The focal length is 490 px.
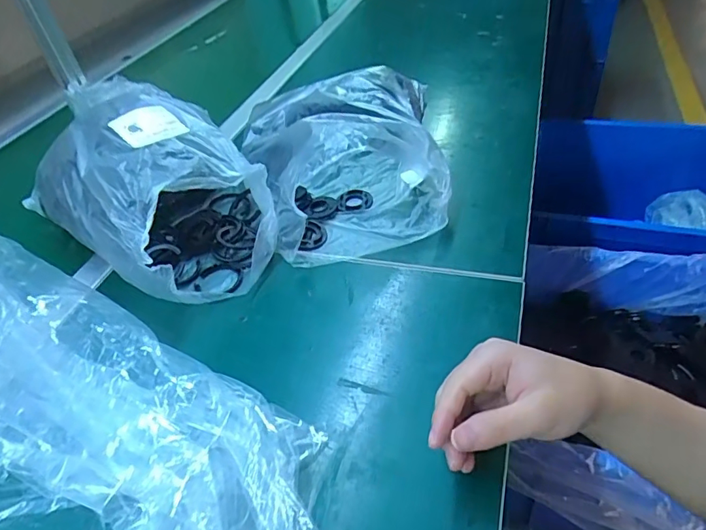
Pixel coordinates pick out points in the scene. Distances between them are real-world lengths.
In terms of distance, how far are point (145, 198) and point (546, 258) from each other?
0.73 metres

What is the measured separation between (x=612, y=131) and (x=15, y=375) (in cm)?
122.9

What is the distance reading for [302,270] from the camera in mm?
510

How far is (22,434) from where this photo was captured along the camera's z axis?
0.36 metres

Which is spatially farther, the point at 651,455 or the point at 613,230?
the point at 613,230

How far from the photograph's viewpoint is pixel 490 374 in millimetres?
321

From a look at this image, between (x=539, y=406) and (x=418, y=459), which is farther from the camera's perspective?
(x=418, y=459)

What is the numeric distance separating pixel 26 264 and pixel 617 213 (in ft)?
4.04

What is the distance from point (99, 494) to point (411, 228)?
365mm

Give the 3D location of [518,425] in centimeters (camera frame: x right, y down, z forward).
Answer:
(10.3, 10.0, 30.3)

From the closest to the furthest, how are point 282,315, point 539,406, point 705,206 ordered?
1. point 539,406
2. point 282,315
3. point 705,206

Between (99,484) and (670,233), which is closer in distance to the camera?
(99,484)

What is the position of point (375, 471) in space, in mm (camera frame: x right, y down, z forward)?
(16, 150, 353)

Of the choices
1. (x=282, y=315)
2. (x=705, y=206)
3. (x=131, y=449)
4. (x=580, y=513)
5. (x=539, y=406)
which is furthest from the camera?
(x=705, y=206)

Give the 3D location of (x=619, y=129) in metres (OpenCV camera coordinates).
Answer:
(0.621, -0.315, 1.133)

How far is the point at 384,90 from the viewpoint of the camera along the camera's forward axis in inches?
24.36

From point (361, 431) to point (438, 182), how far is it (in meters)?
0.29

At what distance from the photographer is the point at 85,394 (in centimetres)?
36.7

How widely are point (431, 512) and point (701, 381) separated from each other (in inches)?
26.63

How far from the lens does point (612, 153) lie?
1120mm

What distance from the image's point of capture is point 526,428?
0.989 ft

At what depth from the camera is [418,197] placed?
21.96 inches

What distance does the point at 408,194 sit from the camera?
563 mm
